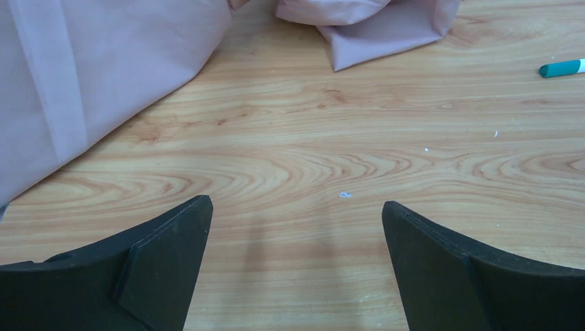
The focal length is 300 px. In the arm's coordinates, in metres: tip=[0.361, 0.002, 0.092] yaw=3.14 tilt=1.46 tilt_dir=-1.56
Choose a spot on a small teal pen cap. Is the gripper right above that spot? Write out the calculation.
Small teal pen cap: at (549, 72)
Going straight down, the gripper lands at: (305, 254)
Offset right in the image ≈ 0.232 m
Offset up in the image ≈ 0.168 m
Image right, in the arm's axes = (cos(yaw), sin(yaw)) = (cos(3.14), sin(3.14)) = (-1.000, 0.002)
Image up, in the arm's axes = (-sin(yaw), cos(yaw)) = (-0.002, -1.000)
Move = offset right × image right + offset up × image up = 0.232 × (-1.000, 0.002) + 0.168 × (-0.002, -1.000) = (-0.232, -0.168) m
New position = tip + move = (0.361, 0.002) + (-0.232, -0.168) = (0.129, -0.166) m
Distance to move = √((-0.232)² + (-0.168)²) = 0.286 m
Lined up (within 0.02 m)? 0.286 ≥ 0.02, so no
